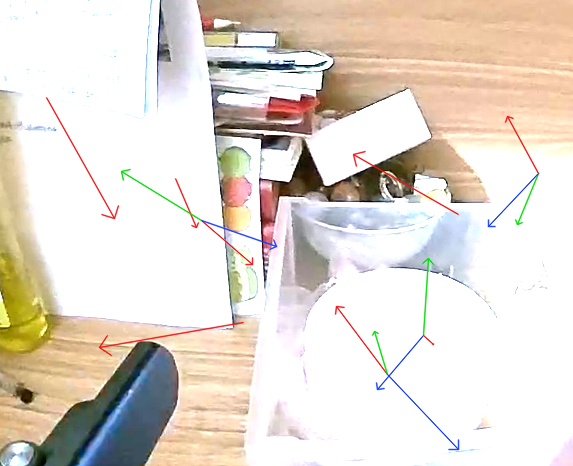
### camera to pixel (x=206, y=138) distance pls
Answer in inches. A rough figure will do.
10 inches

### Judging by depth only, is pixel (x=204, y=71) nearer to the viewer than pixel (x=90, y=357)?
yep

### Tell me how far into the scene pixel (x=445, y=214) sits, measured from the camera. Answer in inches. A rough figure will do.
11 inches

